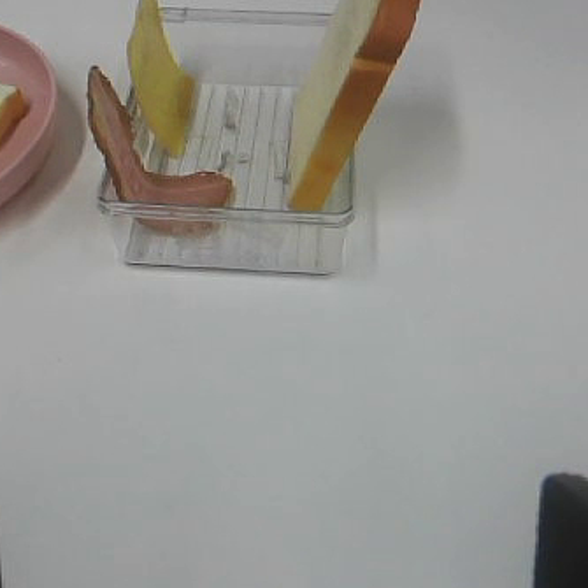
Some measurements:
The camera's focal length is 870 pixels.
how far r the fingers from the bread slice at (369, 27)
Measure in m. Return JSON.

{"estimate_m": 0.354}

